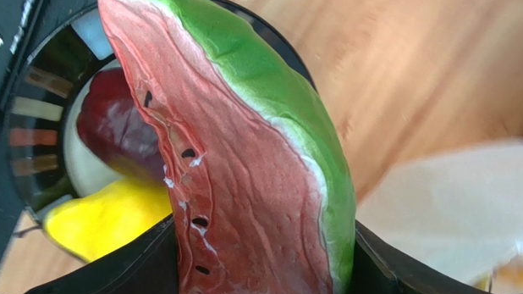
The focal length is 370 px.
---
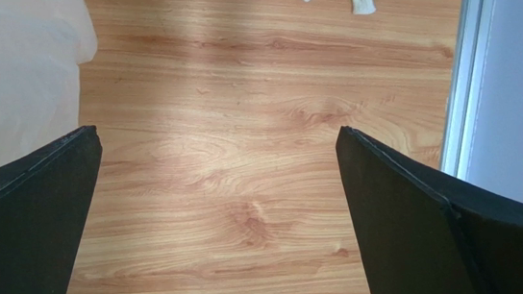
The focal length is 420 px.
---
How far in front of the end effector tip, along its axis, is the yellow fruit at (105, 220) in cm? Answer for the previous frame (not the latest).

around 4.5 centimeters

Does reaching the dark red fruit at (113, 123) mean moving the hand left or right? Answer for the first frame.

left

